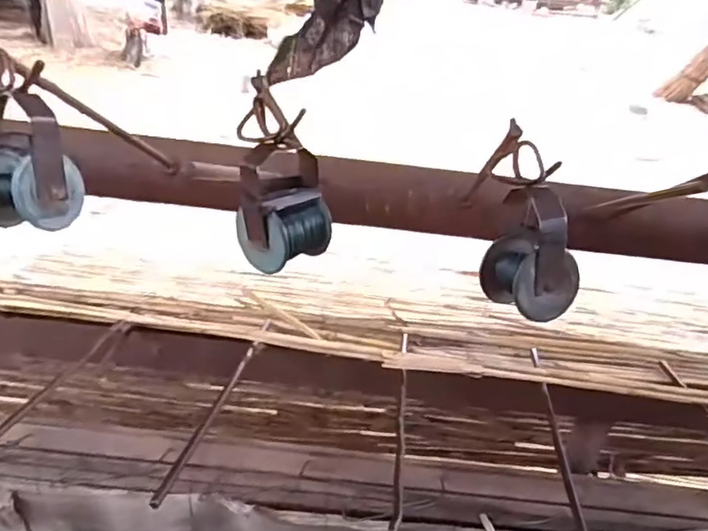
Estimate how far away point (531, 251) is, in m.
0.341
